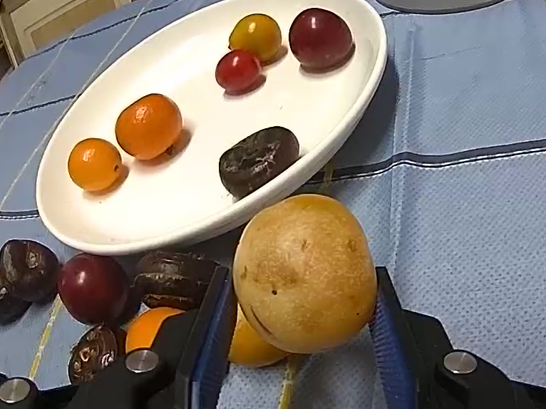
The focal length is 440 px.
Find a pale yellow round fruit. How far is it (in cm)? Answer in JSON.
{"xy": [301, 263], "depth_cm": 10.2}
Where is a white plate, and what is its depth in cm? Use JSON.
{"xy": [175, 202], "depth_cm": 24.7}
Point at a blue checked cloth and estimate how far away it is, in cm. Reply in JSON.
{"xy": [480, 173], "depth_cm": 19.8}
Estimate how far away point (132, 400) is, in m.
0.067
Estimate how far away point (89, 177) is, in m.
0.259
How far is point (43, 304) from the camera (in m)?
0.234
